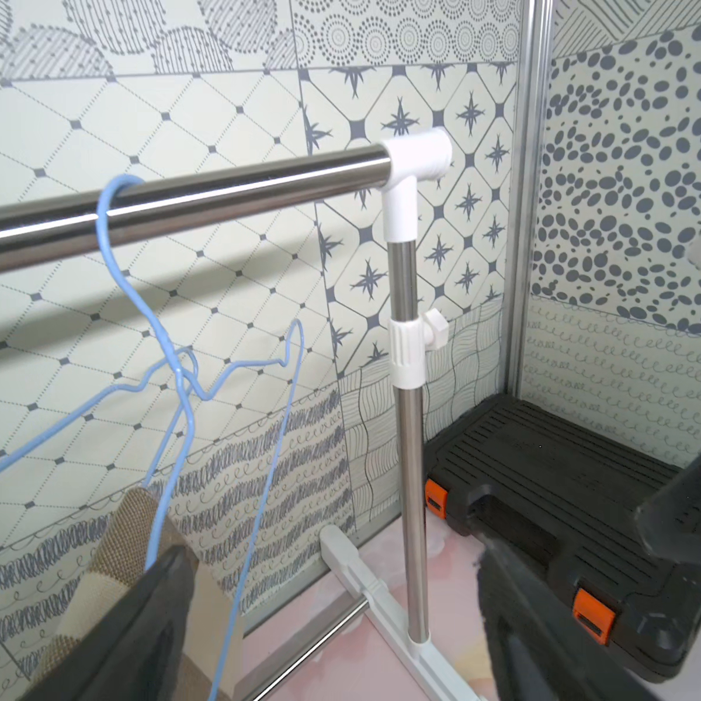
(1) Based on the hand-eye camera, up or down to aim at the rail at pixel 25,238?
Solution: Up.
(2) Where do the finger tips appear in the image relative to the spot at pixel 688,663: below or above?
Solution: Above.
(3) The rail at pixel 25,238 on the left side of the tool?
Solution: Yes.
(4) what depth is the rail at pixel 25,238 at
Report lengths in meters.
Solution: 0.145 m.
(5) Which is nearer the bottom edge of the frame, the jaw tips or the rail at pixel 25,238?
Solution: The jaw tips.
